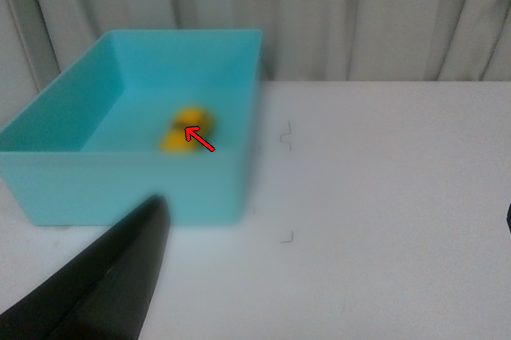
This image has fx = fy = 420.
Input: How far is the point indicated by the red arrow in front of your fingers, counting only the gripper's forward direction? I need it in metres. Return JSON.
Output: {"value_m": 0.337}
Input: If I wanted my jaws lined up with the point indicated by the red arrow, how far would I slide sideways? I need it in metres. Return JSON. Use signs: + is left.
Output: {"left_m": 0.133}
